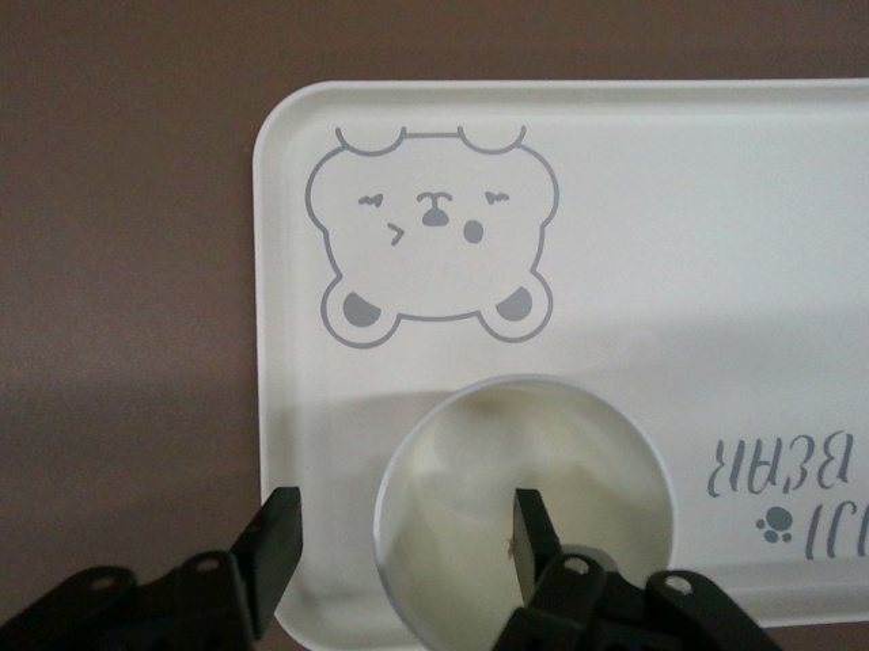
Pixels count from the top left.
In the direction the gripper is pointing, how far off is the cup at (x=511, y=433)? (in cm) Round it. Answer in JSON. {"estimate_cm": 4}
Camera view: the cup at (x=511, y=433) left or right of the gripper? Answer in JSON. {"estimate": "right"}
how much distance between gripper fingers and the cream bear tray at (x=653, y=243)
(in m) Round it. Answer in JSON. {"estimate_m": 0.15}
